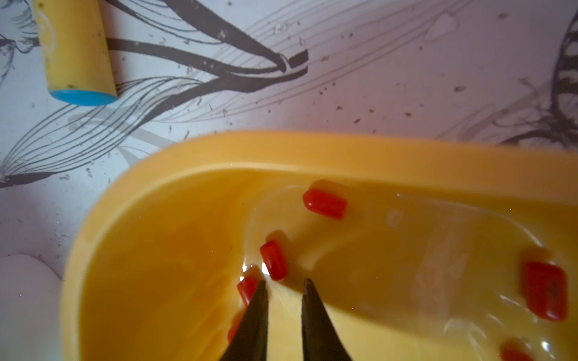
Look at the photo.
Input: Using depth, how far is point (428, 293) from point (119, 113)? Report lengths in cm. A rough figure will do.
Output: Roughly 18 cm.
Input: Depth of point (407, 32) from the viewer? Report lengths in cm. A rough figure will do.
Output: Roughly 8 cm.
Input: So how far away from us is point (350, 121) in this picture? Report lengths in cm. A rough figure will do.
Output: Roughly 9 cm.
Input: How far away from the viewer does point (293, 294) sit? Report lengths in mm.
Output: Roughly 103 mm.
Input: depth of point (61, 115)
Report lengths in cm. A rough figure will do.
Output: Roughly 13 cm.
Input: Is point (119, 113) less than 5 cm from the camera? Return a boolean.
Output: False
